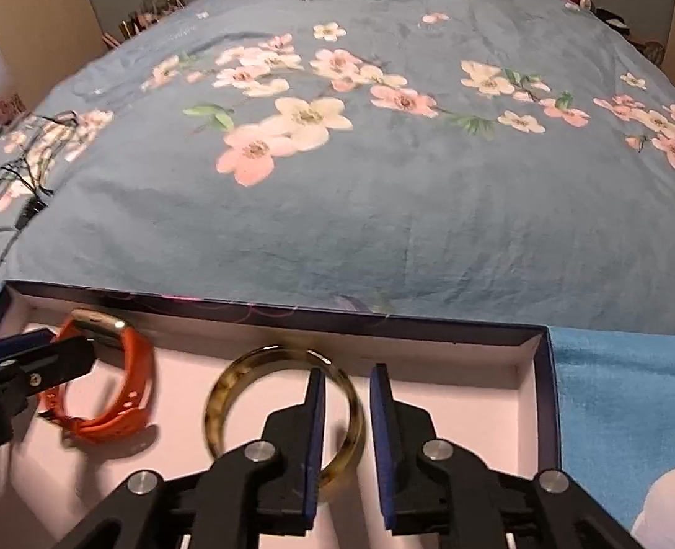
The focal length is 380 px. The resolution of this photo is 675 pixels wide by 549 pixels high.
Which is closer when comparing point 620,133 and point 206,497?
point 206,497

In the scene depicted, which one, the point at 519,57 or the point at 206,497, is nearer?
the point at 206,497

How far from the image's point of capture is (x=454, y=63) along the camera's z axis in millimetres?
548

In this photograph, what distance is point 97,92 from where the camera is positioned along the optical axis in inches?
29.53

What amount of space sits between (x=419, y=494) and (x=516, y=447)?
77 millimetres

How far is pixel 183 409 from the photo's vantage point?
0.147 m

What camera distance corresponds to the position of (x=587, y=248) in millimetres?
269

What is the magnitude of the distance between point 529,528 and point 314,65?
587 mm

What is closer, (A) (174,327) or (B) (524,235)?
(A) (174,327)

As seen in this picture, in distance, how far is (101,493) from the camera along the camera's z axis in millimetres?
125

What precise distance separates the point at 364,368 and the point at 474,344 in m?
0.044

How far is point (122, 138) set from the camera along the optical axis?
411mm

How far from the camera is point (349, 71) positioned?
1.659 ft

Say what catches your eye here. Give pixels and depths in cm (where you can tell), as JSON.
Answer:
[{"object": "bangle", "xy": [219, 403]}, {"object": "watch", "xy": [139, 372], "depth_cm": 14.6}, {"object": "blue floral duvet", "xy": [405, 205], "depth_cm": 30.3}]

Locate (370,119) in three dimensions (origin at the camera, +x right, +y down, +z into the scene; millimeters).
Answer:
(35, -165, 382)

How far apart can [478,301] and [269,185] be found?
202 millimetres

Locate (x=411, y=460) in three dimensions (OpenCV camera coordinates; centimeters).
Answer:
(1.6, 4.1, 7.6)

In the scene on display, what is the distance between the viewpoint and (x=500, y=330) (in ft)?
0.403
